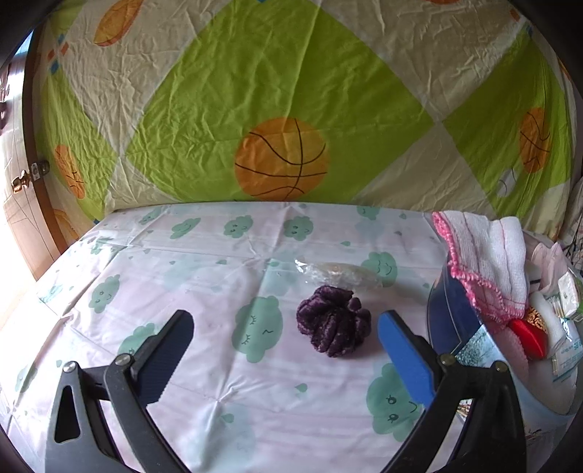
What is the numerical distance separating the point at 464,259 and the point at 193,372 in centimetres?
21.8

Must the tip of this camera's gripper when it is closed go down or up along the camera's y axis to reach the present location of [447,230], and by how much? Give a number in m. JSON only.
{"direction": "up", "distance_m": 0.049}

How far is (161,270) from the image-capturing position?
25.4cm

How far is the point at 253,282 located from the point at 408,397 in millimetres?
184

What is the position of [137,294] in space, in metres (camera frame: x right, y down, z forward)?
(-0.173, 0.053, 0.218)

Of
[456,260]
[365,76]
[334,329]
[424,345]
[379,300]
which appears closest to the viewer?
[424,345]

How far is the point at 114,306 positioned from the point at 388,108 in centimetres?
44.1

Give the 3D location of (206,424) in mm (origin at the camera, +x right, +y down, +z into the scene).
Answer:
(-54, 121, 111)

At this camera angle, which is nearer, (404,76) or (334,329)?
(334,329)

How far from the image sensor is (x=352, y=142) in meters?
0.292

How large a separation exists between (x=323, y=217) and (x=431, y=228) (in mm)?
185

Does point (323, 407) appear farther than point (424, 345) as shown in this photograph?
Yes

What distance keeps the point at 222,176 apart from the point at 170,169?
10.4 cm

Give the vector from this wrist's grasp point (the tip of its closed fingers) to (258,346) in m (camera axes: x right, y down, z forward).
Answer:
(-0.021, 0.045, 0.038)

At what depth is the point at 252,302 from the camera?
0.686 ft

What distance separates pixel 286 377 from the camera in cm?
14.5

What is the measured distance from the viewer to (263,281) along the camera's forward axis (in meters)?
0.234

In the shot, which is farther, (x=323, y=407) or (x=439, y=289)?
(x=439, y=289)

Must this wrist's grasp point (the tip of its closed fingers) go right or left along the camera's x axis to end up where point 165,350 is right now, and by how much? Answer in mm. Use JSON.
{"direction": "left", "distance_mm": 50}

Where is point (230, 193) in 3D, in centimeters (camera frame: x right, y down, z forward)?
(-9.6, -9.9, 37.8)

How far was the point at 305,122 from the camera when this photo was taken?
0.278m

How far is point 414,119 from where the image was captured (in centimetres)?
25.1

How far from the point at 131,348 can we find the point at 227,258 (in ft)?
0.511

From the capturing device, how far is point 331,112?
0.869ft

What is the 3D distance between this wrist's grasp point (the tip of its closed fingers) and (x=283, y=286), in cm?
9.7

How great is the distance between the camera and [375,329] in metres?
0.174

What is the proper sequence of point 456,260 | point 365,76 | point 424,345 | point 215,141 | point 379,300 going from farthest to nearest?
1. point 215,141
2. point 365,76
3. point 379,300
4. point 456,260
5. point 424,345
